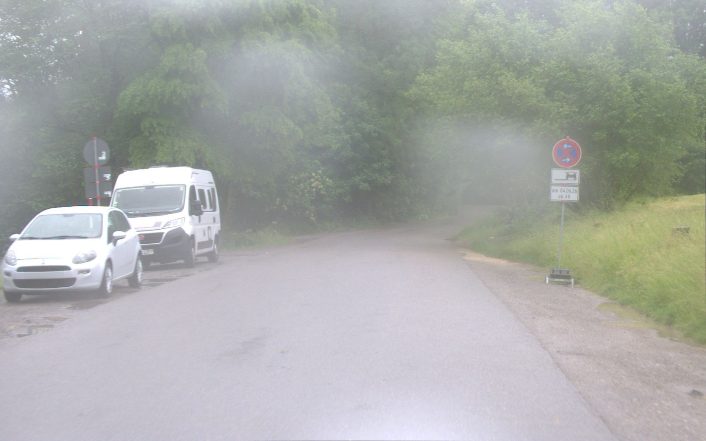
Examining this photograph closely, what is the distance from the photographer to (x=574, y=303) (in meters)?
19.5

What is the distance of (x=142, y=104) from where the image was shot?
45743mm

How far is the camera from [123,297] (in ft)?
63.7

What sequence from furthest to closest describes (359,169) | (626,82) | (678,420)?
(359,169) → (626,82) → (678,420)

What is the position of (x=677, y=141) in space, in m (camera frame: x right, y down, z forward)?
(9.78, -2.23, 37.75)

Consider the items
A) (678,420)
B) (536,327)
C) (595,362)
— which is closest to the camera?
(678,420)

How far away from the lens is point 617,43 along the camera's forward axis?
3948cm

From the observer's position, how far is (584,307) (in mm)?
18758

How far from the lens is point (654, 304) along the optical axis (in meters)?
18.7

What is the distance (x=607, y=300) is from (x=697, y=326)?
16.9 feet

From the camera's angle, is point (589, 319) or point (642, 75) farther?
point (642, 75)

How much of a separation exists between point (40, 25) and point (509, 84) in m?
18.8

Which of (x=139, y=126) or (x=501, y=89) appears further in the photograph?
(x=139, y=126)

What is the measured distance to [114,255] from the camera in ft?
65.7

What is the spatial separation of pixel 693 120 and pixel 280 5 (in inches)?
646

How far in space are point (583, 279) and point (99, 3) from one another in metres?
30.4

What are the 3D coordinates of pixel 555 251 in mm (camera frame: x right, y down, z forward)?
(5331, 905, 32806)

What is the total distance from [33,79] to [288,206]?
15.0 m

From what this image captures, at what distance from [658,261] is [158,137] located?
2834 centimetres

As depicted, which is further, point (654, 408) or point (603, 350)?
point (603, 350)

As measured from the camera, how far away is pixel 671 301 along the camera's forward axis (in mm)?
18343

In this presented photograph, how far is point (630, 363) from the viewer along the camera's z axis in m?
12.2

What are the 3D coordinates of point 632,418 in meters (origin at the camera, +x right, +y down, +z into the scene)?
(2.00, 1.43, 8.93)
